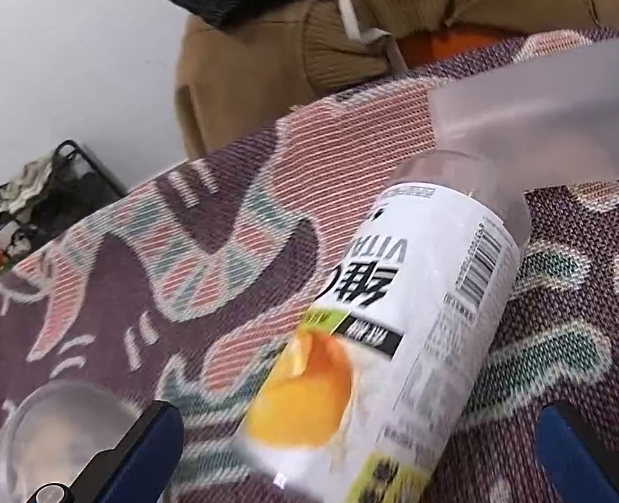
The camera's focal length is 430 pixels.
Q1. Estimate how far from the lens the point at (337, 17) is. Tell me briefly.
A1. 37.0 cm from the camera.

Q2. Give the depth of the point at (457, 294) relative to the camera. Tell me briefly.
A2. 11.6 cm from the camera.

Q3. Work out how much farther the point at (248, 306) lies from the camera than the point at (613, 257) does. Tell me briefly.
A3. The point at (248, 306) is 7.0 cm farther back.

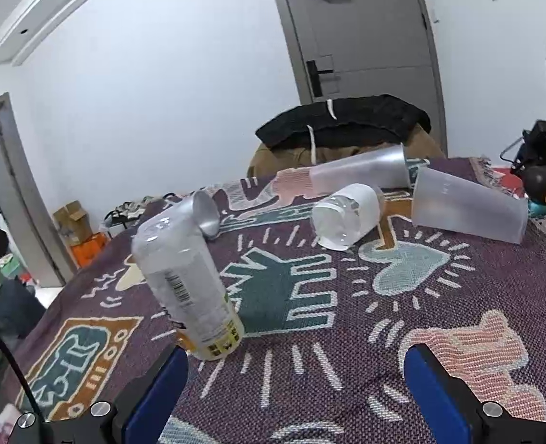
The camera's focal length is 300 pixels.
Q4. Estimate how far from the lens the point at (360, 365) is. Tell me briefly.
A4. 20.8 cm from the camera.

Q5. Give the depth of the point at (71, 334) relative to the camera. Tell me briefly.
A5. 34.6 cm from the camera.

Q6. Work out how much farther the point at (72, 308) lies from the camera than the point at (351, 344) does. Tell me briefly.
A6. The point at (72, 308) is 18.3 cm farther back.

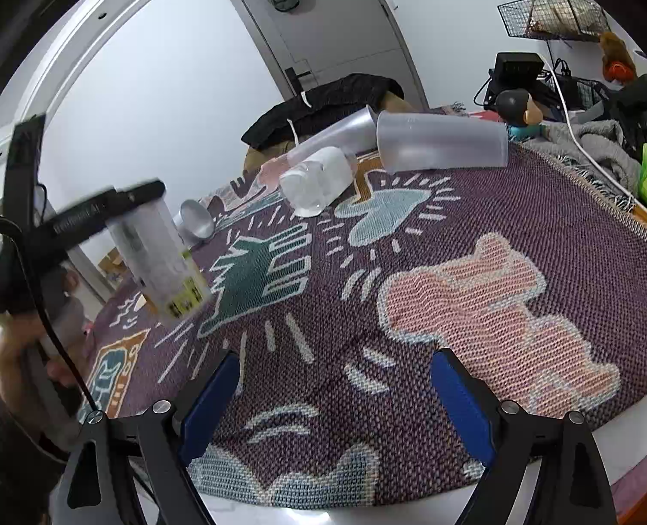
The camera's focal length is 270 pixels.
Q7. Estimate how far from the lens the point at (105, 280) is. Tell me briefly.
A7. 210.2 cm from the camera.

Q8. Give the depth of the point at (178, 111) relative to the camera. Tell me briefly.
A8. 144.6 cm from the camera.

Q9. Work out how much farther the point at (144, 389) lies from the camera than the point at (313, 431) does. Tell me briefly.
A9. The point at (144, 389) is 8.4 cm farther back.

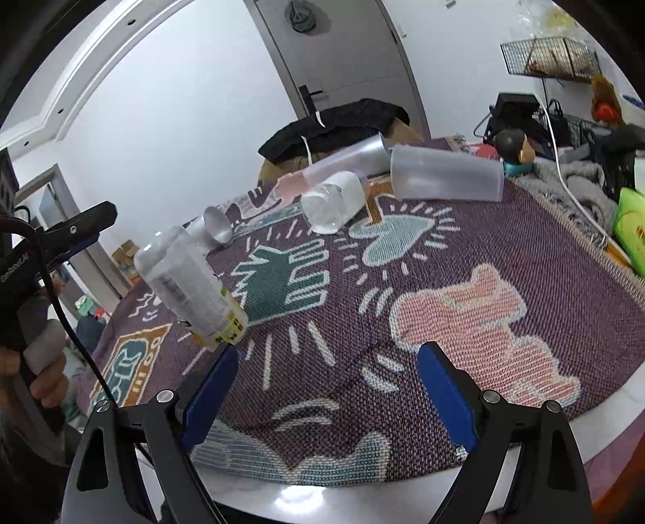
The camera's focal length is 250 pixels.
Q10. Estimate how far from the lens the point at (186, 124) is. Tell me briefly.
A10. 141.3 cm from the camera.

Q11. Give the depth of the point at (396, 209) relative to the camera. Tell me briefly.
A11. 33.2 cm from the camera.

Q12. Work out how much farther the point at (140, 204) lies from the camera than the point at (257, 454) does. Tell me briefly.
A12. The point at (140, 204) is 165.6 cm farther back.

